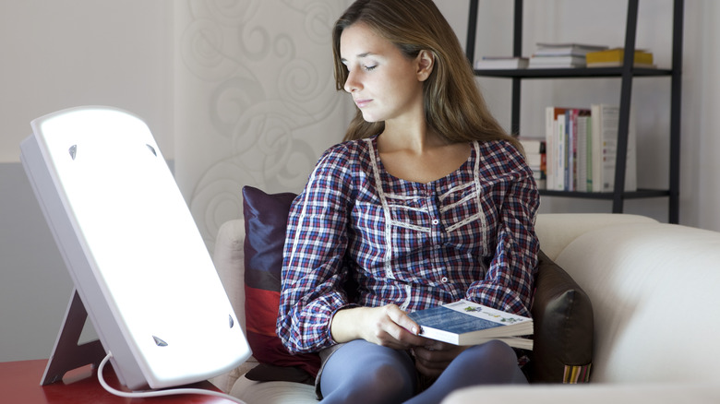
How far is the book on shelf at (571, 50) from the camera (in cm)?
270.5
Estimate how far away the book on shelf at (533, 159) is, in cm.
282.4
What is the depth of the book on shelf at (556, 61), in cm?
271.7
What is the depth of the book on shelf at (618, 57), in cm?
263.1
